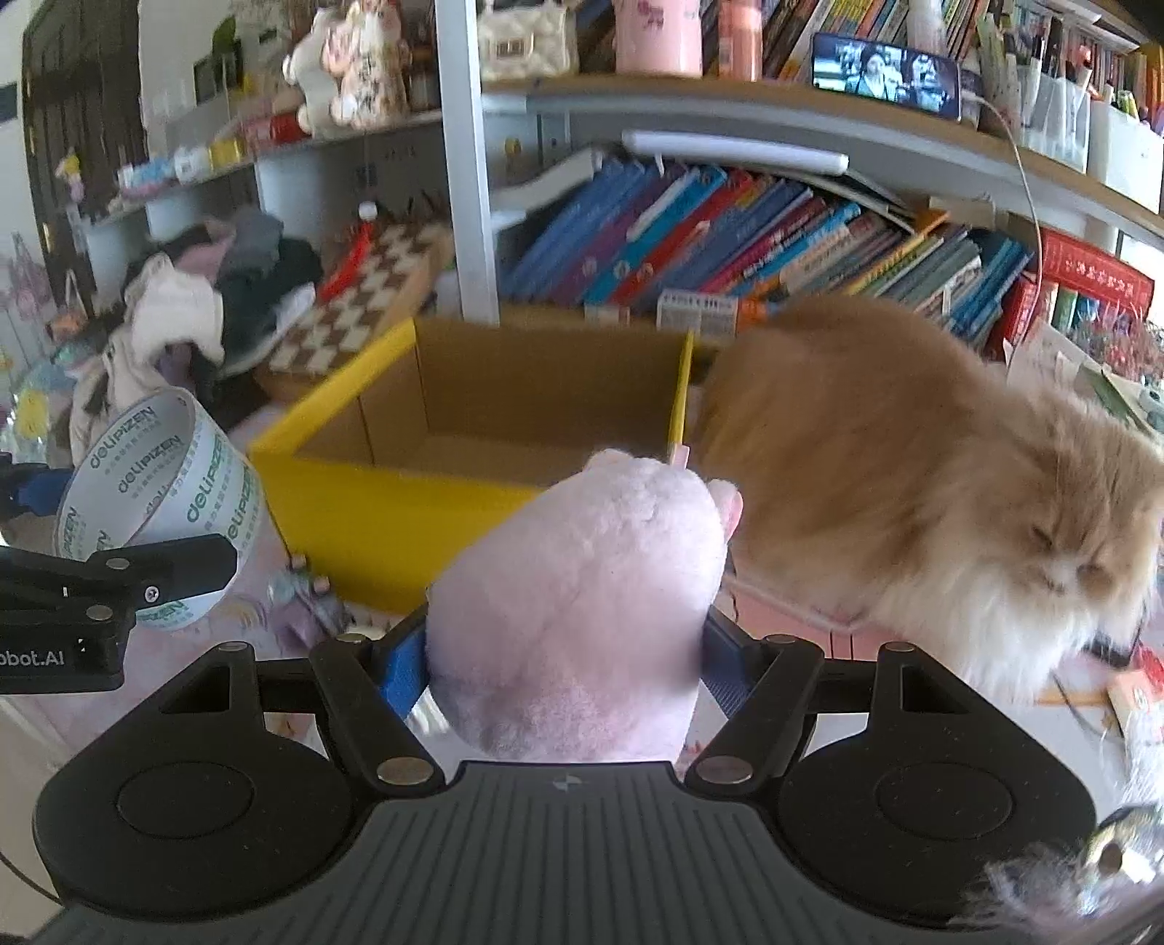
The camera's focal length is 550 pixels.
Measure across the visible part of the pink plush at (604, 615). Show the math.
True size ~ 6.1 cm
Opposite edges: (441, 576), (700, 638)
Apparent size = sqrt((700 - 441)**2 + (638 - 576)**2) = 266 px
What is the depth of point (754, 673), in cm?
9.3
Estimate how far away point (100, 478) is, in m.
0.16
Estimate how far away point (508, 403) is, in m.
0.46
